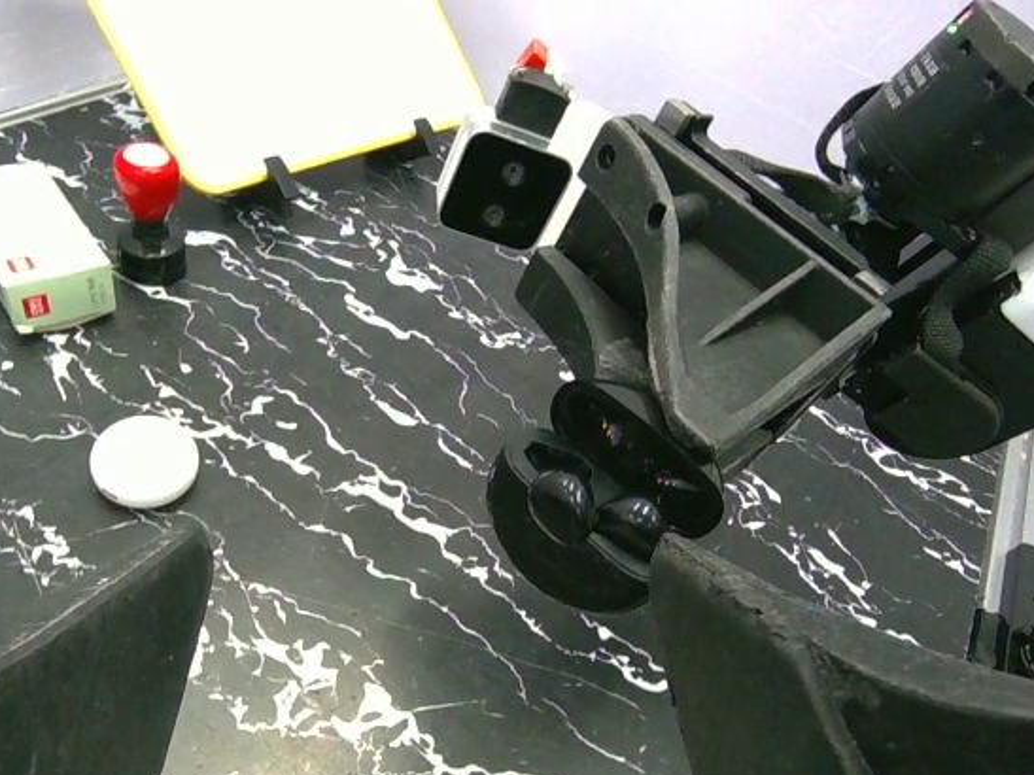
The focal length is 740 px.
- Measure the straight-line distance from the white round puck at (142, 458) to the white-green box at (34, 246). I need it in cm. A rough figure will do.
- Roughly 14 cm.
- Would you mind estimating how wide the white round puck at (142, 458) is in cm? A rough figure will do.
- I'd estimate 5 cm.
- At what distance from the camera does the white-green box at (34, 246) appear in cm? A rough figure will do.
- 39 cm from the camera.
